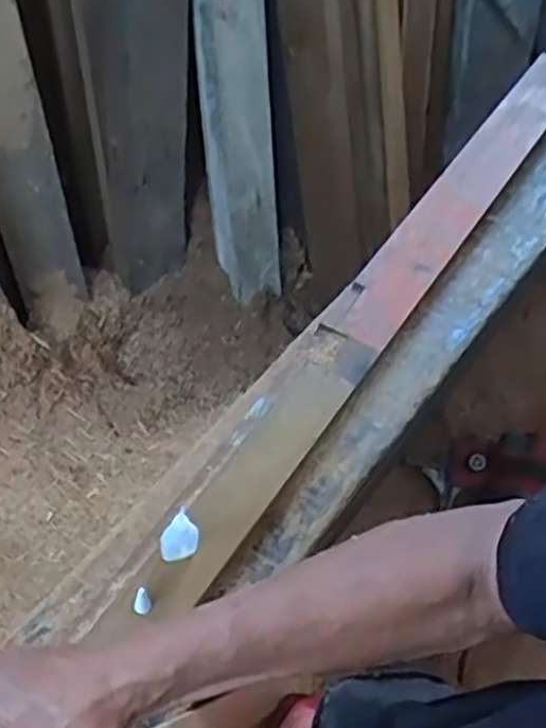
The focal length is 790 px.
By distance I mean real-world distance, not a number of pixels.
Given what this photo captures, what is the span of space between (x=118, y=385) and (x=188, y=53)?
0.55 meters

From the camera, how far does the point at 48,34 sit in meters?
1.24

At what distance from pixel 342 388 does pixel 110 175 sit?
681mm

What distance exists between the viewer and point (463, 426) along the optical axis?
1838 millimetres

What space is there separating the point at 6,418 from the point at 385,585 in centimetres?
92.0

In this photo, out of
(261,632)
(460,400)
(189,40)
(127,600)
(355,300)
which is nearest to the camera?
(261,632)

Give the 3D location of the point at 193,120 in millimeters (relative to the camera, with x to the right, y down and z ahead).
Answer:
(-134, -397, 1348)

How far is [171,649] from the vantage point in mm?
406

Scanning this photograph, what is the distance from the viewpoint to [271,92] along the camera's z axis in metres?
1.39

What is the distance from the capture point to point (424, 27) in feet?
4.89

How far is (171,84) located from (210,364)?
497 mm

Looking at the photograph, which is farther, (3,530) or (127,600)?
(3,530)

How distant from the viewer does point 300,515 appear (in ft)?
2.73

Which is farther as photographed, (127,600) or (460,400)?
(460,400)

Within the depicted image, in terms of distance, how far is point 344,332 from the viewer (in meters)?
0.96

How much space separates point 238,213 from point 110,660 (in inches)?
45.61

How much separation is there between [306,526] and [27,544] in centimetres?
47.4

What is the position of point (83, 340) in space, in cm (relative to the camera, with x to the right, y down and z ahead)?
(-34.0, -4.1, 140.6)

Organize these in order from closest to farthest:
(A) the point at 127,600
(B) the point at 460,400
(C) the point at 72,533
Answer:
1. (A) the point at 127,600
2. (C) the point at 72,533
3. (B) the point at 460,400

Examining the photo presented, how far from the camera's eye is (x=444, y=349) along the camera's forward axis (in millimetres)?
1046

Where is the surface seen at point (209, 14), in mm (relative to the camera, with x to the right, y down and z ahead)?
(-100, -526, 1266)

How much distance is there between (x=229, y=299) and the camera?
60.88 inches

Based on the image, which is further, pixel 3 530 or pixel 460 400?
pixel 460 400
